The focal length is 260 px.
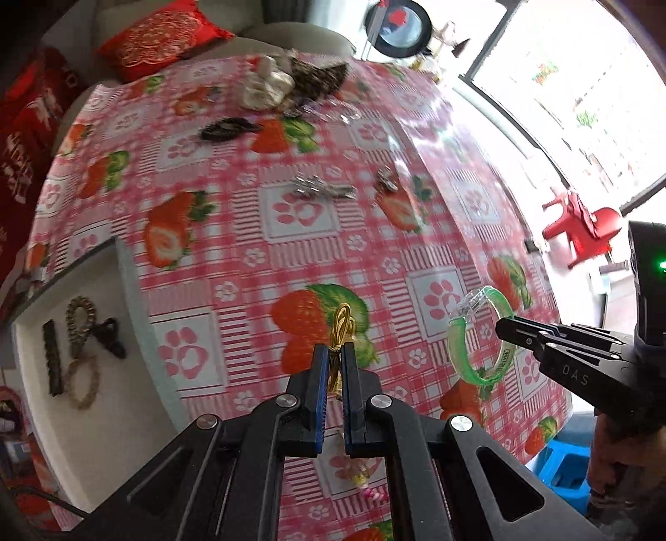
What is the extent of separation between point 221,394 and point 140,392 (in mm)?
77

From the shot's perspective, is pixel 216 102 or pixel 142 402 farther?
pixel 216 102

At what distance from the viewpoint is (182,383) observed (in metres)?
0.175

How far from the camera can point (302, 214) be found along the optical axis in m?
0.246

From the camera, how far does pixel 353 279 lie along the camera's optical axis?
0.236m

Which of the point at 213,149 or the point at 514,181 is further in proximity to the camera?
the point at 514,181

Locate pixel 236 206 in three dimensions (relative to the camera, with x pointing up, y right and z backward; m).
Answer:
(0.078, -0.099, -0.234)

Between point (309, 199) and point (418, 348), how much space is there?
183 mm

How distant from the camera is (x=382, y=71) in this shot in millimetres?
401

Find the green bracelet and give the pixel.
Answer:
[483,336]

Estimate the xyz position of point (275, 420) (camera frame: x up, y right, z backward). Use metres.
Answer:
(-0.041, -0.018, -0.068)

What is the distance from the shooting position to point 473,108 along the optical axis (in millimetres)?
1594

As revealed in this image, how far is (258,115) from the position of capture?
282mm

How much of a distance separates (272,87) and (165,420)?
40.2cm

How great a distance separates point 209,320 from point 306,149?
220 mm

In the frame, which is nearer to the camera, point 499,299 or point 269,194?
point 499,299

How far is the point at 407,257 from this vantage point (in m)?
0.256

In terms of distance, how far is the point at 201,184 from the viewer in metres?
0.233
